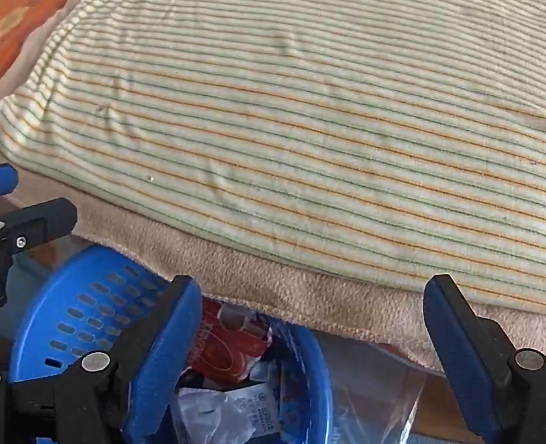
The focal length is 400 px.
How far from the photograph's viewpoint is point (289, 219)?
21.7 centimetres

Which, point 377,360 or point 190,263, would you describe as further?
point 377,360

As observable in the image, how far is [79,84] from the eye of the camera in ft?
0.949

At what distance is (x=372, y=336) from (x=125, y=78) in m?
0.249

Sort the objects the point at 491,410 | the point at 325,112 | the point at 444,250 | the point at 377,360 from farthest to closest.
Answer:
the point at 377,360, the point at 325,112, the point at 444,250, the point at 491,410

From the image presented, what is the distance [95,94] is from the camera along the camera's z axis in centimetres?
28.2

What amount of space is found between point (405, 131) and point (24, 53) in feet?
1.203

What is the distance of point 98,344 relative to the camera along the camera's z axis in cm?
35.9

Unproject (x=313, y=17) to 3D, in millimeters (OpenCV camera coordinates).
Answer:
(30, -157, 280)

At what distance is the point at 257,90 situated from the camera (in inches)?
9.96

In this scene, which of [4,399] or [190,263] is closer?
[4,399]

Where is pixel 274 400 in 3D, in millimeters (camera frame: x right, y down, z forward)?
(-2, 204, 427)

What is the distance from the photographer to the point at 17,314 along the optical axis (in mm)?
543

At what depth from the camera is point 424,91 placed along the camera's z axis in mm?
236

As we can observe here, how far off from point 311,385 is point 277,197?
117 mm

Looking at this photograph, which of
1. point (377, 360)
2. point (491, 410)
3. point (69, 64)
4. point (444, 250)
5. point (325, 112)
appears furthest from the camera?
point (377, 360)

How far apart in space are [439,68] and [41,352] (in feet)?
1.255

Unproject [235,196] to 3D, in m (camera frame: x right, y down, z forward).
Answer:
(-0.021, -0.014, 0.227)

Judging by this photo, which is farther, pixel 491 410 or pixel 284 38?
pixel 284 38

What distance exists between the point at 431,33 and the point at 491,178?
127 mm

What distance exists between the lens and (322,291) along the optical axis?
202 mm

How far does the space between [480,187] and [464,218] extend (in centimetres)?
2.3

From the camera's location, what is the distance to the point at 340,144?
23.1cm
